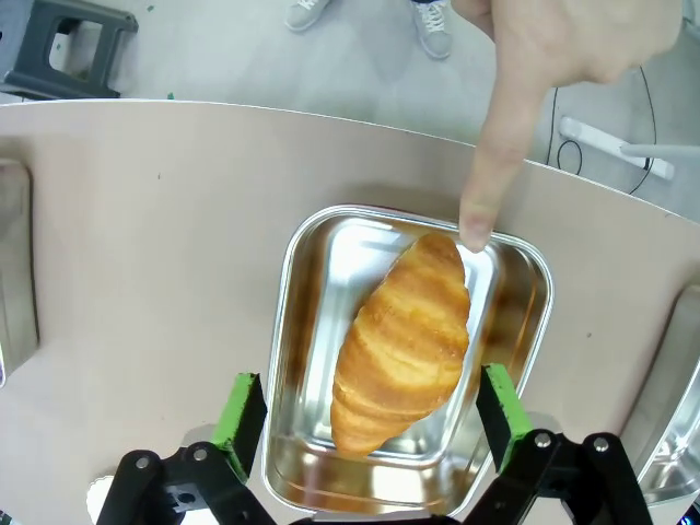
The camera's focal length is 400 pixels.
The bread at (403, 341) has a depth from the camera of 7 inches.
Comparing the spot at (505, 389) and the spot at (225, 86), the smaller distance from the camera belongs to the spot at (505, 389).
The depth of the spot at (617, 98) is 38 inches.
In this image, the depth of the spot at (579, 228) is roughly 9 inches.
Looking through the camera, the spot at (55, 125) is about 8 inches away.
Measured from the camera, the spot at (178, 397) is 10 inches away.
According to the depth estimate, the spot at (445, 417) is 10 inches from the camera.
